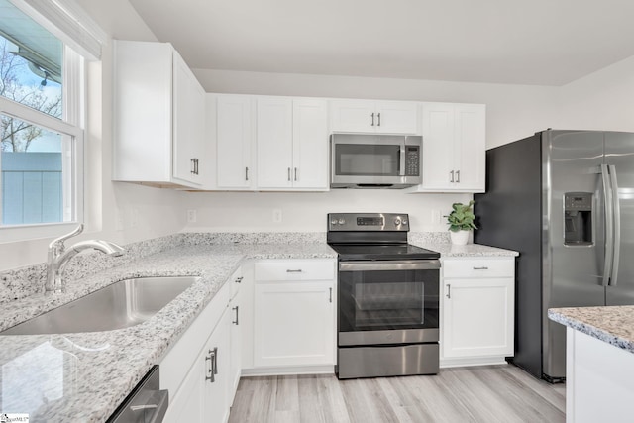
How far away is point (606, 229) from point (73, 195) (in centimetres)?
319

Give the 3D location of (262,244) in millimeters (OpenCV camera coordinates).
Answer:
(-482, 287, 2740)

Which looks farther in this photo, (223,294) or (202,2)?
(202,2)

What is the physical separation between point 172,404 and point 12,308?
61 cm

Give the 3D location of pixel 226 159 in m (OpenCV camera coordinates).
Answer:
(-0.71, -0.40, 2.45)

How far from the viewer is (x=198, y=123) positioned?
7.19 feet

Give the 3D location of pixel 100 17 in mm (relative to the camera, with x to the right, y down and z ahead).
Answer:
(-1093, -980, 1578)

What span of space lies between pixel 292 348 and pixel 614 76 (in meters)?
3.47

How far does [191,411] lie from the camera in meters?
1.05

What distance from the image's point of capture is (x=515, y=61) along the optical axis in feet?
8.49

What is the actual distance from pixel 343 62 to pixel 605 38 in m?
1.89

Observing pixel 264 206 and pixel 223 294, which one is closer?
pixel 223 294

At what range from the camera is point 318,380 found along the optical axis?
2.21 meters

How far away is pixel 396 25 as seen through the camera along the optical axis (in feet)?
6.82

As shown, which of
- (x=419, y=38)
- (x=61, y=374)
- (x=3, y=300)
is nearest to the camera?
(x=61, y=374)

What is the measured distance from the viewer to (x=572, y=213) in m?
2.18

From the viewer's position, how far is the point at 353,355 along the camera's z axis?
2.21 m

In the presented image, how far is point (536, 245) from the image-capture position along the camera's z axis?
86.4 inches

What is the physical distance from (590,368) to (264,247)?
2.10 metres

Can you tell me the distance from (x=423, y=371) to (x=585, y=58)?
9.23 ft

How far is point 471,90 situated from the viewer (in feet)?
9.87

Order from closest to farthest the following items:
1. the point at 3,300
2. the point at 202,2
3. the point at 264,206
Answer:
1. the point at 3,300
2. the point at 202,2
3. the point at 264,206

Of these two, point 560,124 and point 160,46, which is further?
point 560,124
